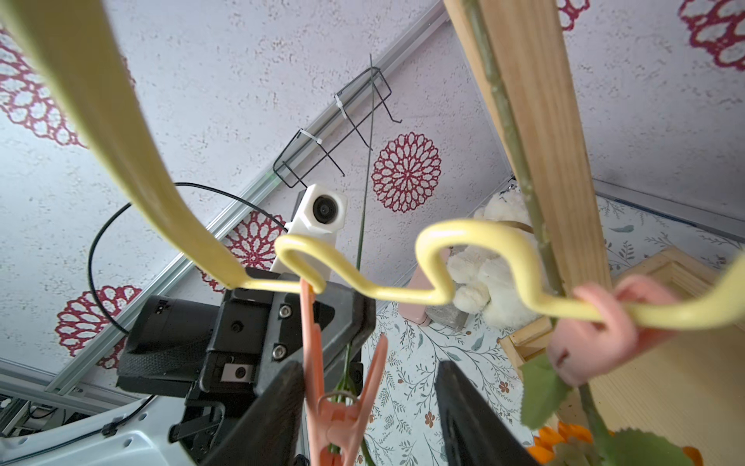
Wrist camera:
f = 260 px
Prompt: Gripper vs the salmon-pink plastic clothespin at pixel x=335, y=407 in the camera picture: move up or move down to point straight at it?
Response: Down.

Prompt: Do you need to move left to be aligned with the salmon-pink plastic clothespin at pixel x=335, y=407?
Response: Yes.

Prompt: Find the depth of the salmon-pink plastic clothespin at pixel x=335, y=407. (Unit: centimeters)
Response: About 9.8 centimetres.

